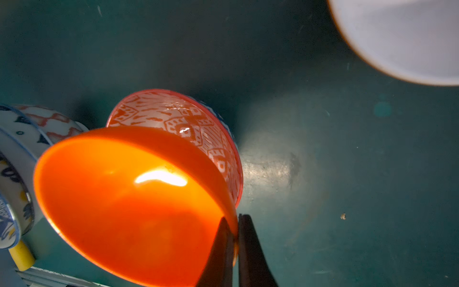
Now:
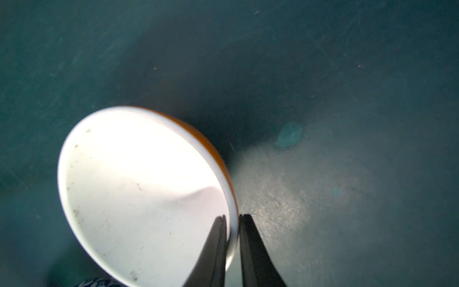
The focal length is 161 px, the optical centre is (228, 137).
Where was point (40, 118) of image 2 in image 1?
out of view
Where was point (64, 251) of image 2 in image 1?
[133, 67]
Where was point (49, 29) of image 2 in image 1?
out of view
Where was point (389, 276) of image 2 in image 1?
out of view
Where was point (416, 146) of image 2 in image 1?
out of view
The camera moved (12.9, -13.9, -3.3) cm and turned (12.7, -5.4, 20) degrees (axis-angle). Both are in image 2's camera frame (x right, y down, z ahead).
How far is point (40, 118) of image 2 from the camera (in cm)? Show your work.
Match in image 1: out of view, so can't triangulate
Depth ~ 17.7 cm
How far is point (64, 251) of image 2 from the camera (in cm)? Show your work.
Match in image 1: (133, 67)
Lens distortion: small, but non-square pixels can throw off triangulation
Depth ~ 21.8 cm
